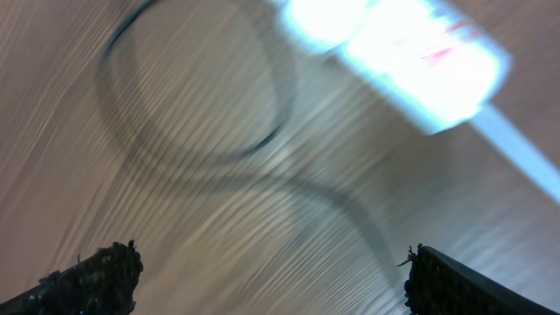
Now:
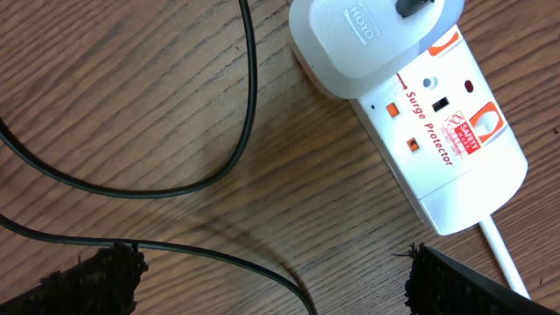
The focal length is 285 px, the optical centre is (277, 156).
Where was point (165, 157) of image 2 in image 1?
[245, 122]
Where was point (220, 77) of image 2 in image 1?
[270, 61]
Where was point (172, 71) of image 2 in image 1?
[240, 66]
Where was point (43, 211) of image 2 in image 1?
[180, 175]
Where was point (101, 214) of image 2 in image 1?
[213, 170]
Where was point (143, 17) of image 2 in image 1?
[218, 39]
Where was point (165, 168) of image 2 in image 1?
[246, 130]
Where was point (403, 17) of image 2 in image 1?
out of view
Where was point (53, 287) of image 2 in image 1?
on the gripper
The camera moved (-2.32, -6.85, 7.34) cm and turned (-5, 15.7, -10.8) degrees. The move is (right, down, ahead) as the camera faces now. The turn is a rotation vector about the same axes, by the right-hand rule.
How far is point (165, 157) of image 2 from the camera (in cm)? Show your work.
In image 1: (245, 122)
Lens distortion: small
Corrected for the turn = (245, 122) rotated by (5, -15.7, 10.8) degrees = (171, 79)
Parallax in y = 79 − 157 = -78 px
Pixels from centre = 79 − 156 = -77 px
Depth = (focal length × move down − pixels from centre × move ahead) / parallax = (285 × (-6.85) − (-77) × 7.34) / (-78) = (-1952.25 − (-565.18)) / (-78) = -1387.07 / (-78) = 17.8 cm
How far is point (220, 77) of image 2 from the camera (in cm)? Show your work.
In image 1: (270, 61)
Lens distortion: small
Corrected for the turn = (270, 61) rotated by (5, -15.7, 10.8) degrees = (210, 21)
Parallax in y = 21 − 77 = -56 px
Pixels from centre = 21 − 156 = -135 px
Depth = (focal length × move down − pixels from centre × move ahead) / parallax = (285 × (-6.85) − (-135) × 7.34) / (-56) = (-1952.25 − (-990.9)) / (-56) = -961.35 / (-56) = 17.2 cm
